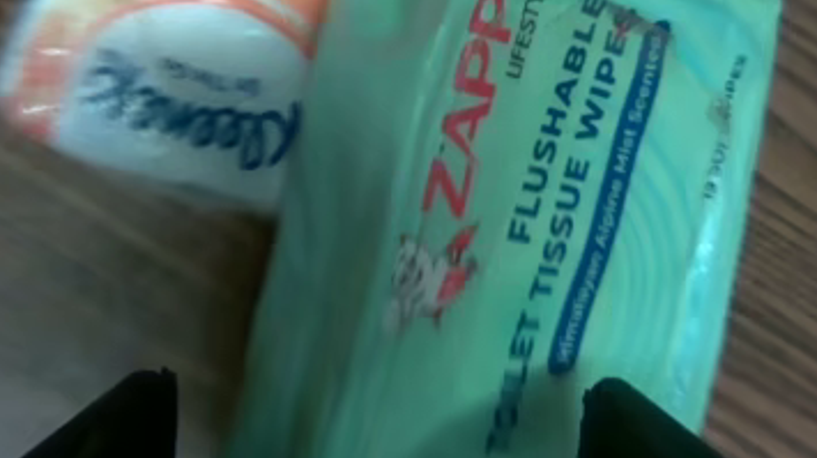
**Turn this photo 90° to the right: does the orange pouch @ <164, 40> end up below or above the green packet @ <521, 173>?
A: below
B: above**
B

**Nudge the orange pouch @ <164, 40> a little rightward in the picture: are the green packet @ <521, 173> and the orange pouch @ <164, 40> then further apart or closer together?
A: further apart
B: closer together**
B

